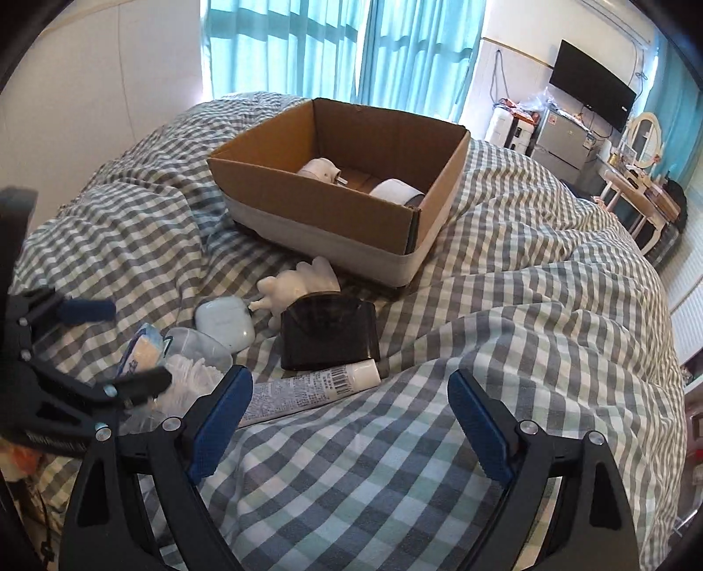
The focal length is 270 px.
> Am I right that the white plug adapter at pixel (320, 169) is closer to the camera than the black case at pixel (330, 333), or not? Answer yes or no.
No
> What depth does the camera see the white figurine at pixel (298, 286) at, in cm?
Around 22.1 centimetres
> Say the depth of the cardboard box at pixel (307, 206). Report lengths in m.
Around 0.199 metres
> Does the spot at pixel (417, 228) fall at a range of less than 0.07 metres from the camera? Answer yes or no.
No
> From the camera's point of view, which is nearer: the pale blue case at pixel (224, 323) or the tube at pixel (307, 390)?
The tube
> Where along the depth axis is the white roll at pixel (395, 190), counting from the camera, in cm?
Around 21.3 centimetres
